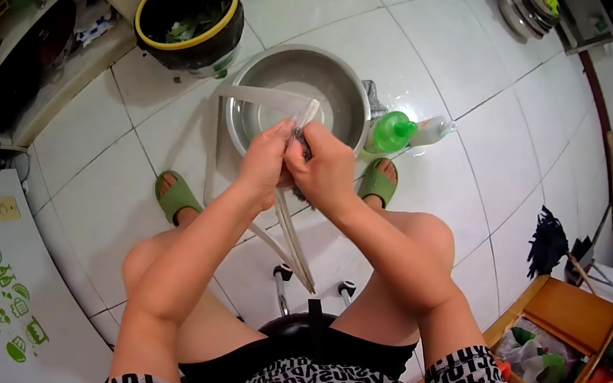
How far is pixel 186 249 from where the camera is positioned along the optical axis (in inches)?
11.11

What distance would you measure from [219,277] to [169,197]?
0.30 metres

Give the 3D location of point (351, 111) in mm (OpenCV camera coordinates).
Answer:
(137, -235, 753)

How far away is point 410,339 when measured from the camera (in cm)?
38.6

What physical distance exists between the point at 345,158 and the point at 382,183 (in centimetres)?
50.4

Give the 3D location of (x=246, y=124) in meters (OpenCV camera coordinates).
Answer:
(-0.169, -0.194, 0.731)

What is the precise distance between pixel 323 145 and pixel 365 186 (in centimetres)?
51.7

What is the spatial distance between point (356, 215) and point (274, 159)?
121 millimetres

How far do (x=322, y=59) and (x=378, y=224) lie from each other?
0.52 metres

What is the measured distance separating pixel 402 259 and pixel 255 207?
196mm

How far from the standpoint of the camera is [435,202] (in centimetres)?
87.0

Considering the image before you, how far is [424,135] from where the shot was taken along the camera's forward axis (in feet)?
2.14

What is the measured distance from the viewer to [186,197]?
0.72 meters

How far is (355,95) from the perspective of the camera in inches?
27.87

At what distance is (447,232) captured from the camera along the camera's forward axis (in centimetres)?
38.4

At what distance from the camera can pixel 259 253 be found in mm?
782

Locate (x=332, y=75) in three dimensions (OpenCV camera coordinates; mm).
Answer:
(79, -331, 709)

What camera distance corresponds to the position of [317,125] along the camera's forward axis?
30.7 cm
